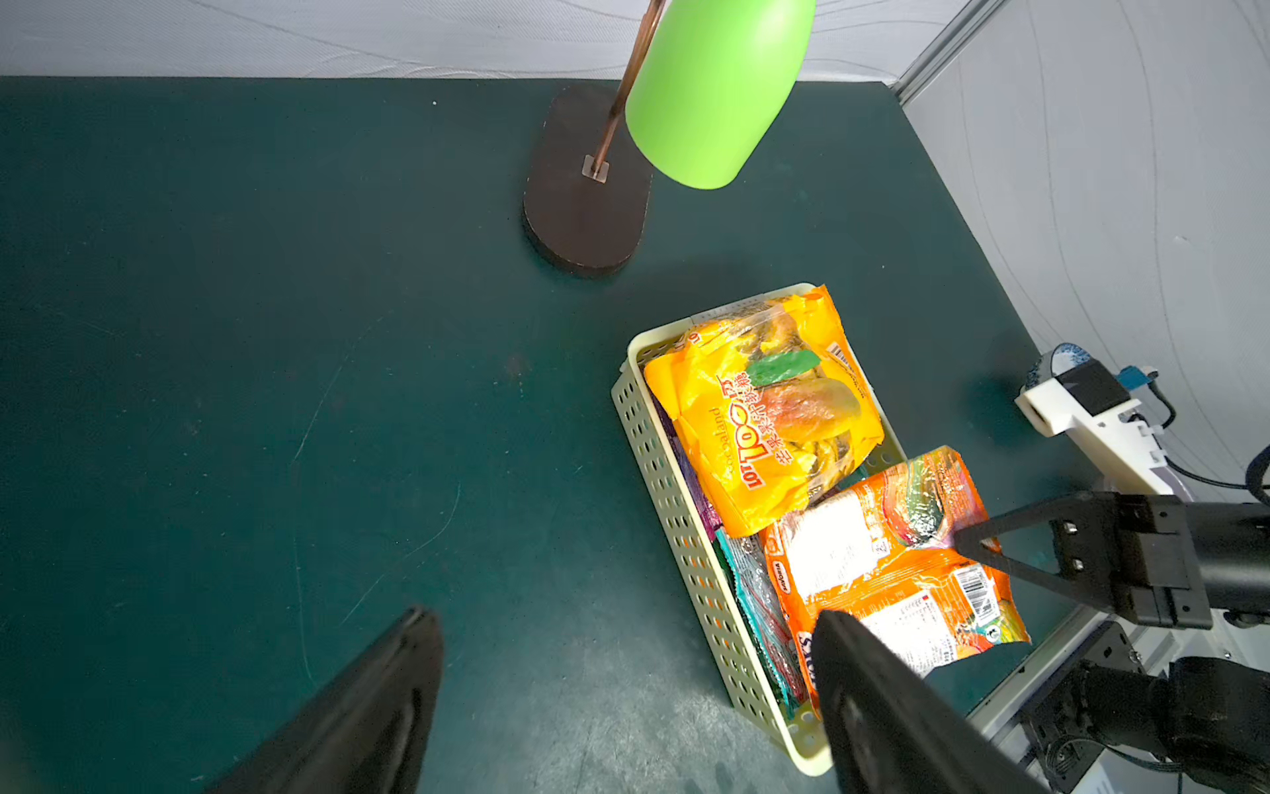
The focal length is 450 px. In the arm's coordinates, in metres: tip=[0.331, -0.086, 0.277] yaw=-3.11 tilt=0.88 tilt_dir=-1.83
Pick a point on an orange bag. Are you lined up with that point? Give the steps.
Orange bag: pixel (886, 570)
Going straight down, the gripper lands at: (514, 585)
Offset right in the picture: about 0.243 m
Offset up in the picture: about 0.008 m
Picture right, in the arm's axes = (cos(yaw), sin(yaw)) = (cos(-3.11), sin(-3.11)) = (-1.000, -0.032)
Picture up, in the arm's axes = (-sin(yaw), cos(yaw)) = (0.032, -1.000)
Move = offset right * picture right + offset up * picture up = 0.243 * (-1.000, -0.032) + 0.008 * (0.032, -1.000) = (-0.243, -0.016) m
Goal = tip + move = (0.331, -0.086) + (-0.243, -0.016) = (0.088, -0.102) m
Distance to move = sqrt((-0.243)^2 + (-0.016)^2) = 0.244 m
Lined up (within 0.02 m)? 0.244 >= 0.02, so no
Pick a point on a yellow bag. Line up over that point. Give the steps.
Yellow bag: pixel (763, 411)
Going straight down, the gripper lands at: (514, 585)
Offset right in the picture: about 0.152 m
Offset up in the picture: about 0.107 m
Picture right, in the arm's axes = (cos(yaw), sin(yaw)) = (cos(-3.11), sin(-3.11)) = (-1.000, -0.032)
Picture up, in the arm's axes = (-sin(yaw), cos(yaw)) = (0.032, -1.000)
Move = offset right * picture right + offset up * picture up = 0.152 * (-1.000, -0.032) + 0.107 * (0.032, -1.000) = (-0.149, -0.112) m
Goal = tip + move = (0.331, -0.086) + (-0.149, -0.112) = (0.182, -0.198) m
Distance to move = sqrt((-0.149)^2 + (-0.112)^2) = 0.186 m
Lined up to begin with (within 0.02 m)? 0.186 >= 0.02, so no
